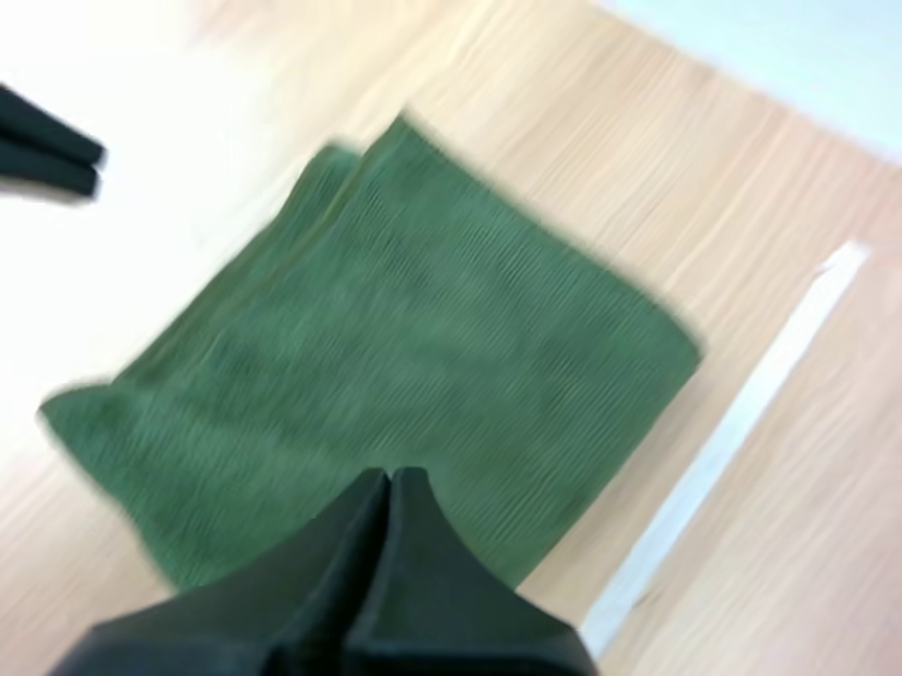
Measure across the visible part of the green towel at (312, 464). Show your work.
True size ~ 19.4 cm
Edges: (179, 586), (558, 241)
Size in the image = sqrt((558 - 179)**2 + (586 - 241)**2) = 513 px
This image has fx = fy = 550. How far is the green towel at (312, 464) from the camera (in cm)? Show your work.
Depth = focal length * true size / size in the image = 550 * 19.4 / 513 = 20.8 cm
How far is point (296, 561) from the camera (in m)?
0.07
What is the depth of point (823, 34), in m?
0.26
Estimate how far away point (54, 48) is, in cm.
28.7
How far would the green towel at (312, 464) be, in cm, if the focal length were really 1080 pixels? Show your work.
Depth = focal length * true size / size in the image = 1080 * 19.4 / 513 = 40.8 cm
